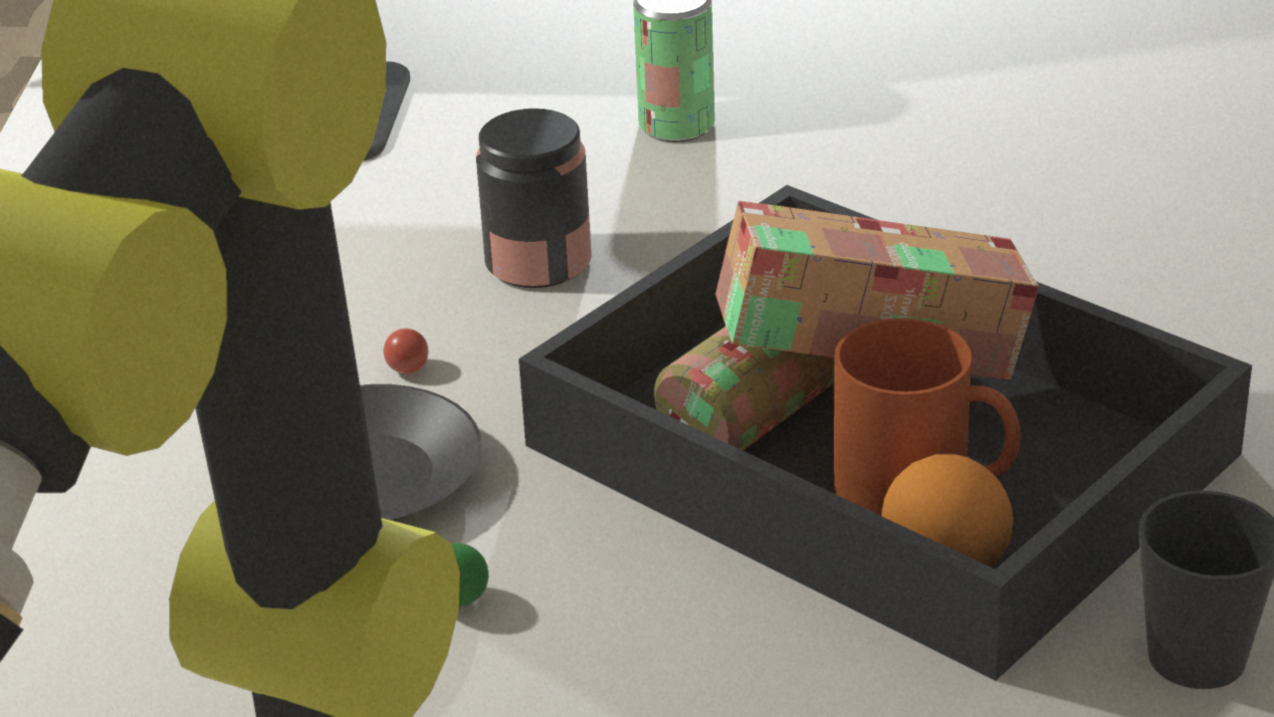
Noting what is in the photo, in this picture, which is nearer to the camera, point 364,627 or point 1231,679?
point 364,627

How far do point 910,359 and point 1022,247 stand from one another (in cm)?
30.3

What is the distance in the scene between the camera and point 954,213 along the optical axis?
2.001 m

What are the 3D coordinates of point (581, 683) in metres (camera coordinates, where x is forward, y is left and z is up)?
(1.550, 0.035, -0.203)

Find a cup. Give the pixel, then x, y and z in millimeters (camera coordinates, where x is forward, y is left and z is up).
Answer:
(1197,607), at (1477, -334, -148)

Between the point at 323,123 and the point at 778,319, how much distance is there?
0.615 metres

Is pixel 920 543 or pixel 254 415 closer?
pixel 254 415

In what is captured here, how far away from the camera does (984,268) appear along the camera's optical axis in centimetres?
168.9

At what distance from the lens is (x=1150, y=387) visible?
1.731 metres

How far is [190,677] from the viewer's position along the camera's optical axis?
156.9 centimetres

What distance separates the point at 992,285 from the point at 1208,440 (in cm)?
17.8

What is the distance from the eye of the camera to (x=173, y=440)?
178.3 centimetres

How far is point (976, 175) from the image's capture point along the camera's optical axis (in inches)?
80.67

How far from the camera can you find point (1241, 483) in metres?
1.692

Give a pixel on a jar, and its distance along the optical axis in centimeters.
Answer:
(533,197), 188.0 centimeters

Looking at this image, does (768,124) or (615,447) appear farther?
(768,124)

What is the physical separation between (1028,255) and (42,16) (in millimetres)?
2808

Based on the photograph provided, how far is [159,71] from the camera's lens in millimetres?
1074

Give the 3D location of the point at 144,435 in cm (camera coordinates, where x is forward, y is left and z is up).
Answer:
(105.3, 20.9, -3.3)
